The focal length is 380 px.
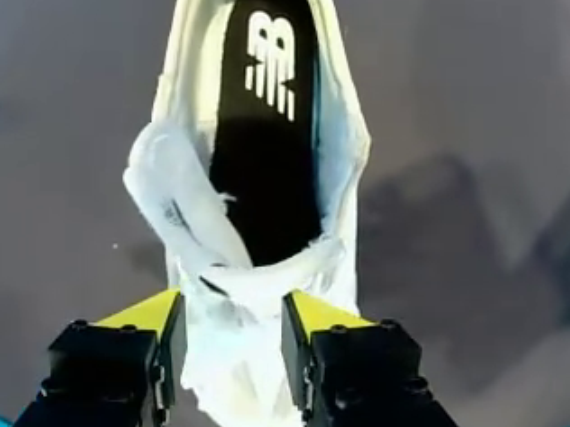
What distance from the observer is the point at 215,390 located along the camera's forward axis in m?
0.175

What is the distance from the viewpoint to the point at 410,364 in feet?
0.276

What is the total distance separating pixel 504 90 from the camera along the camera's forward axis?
23.1cm

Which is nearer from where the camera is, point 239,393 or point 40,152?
point 239,393

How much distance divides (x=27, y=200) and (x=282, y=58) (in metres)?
0.207

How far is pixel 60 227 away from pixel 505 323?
32.9cm

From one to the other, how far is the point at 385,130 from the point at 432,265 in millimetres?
94

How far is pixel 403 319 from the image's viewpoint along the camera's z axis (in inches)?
9.49

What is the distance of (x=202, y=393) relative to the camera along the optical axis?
18.1 cm

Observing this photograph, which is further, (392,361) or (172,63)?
(172,63)

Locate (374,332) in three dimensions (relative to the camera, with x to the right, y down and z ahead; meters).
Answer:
(0.023, 0.031, 0.095)

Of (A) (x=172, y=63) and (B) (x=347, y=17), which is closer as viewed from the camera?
(A) (x=172, y=63)

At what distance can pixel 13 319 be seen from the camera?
0.240 metres

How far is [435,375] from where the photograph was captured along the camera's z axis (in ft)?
0.803

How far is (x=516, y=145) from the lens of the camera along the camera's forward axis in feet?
0.768

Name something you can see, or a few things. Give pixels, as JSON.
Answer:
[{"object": "black insole", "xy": [266, 119]}, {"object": "tongue", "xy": [229, 336]}]

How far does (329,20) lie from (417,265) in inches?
6.43

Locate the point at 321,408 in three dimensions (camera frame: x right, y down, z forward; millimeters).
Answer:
(9, 44, 77)
